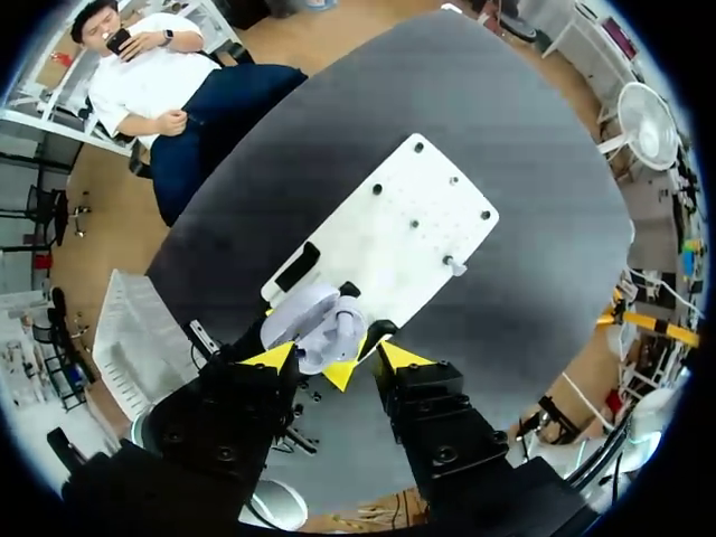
How far is the spot at (218, 195) from where the picture was taken?
305mm
Tell me how far into the scene the spot at pixel (319, 327) sits, measured from the camera.
116mm
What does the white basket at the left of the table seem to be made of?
It seems to be made of plastic.
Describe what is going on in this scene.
A gripper with yellow-tipped fingers is over a dark grey table, close to a rounded pale object and a white board with small pegs on it. A person in a white shirt sits beside the table holding up a phone. The room around them looks like a cluttered workshop or lab.
How far is the spot at (314, 187) from where the picture was taken?
290mm
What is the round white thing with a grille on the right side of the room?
An electric fan
How far is the spot at pixel (319, 327) to the spot at (222, 227)?
263mm
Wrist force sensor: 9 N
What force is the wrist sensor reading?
9 N
